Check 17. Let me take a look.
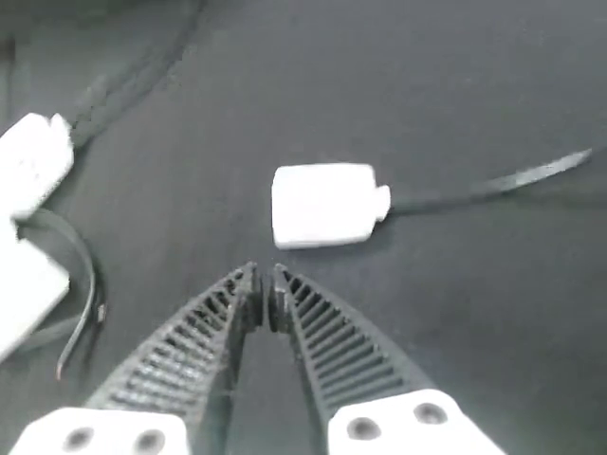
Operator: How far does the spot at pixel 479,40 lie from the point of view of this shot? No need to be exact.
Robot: About 10 in from the camera.
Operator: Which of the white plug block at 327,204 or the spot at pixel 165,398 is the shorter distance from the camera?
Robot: I'd say the spot at pixel 165,398.
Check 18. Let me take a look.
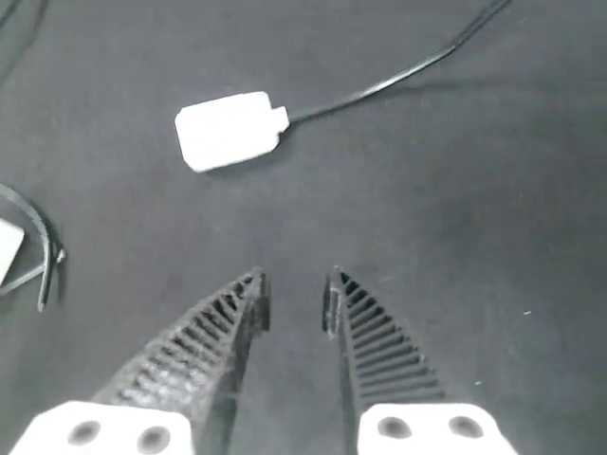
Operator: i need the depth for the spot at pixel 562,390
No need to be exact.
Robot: Estimated at 8 in.
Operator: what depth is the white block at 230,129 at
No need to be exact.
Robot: Around 9 in.
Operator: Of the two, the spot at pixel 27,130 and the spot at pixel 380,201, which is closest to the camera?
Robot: The spot at pixel 380,201 is in front.
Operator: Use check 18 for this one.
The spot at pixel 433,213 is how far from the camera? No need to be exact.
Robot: That's 9 in.
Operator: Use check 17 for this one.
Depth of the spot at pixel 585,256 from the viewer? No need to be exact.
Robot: Somewhere near 7 in.
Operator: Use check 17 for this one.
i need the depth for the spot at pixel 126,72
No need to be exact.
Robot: Approximately 12 in.
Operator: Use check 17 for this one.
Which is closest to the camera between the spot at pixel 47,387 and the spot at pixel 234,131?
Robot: Going with the spot at pixel 47,387.
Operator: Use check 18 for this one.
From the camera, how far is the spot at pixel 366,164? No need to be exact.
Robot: 9 in.
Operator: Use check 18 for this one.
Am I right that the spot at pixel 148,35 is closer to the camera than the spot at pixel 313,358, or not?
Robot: No
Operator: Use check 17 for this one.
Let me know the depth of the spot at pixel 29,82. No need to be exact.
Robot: Looks like 13 in.
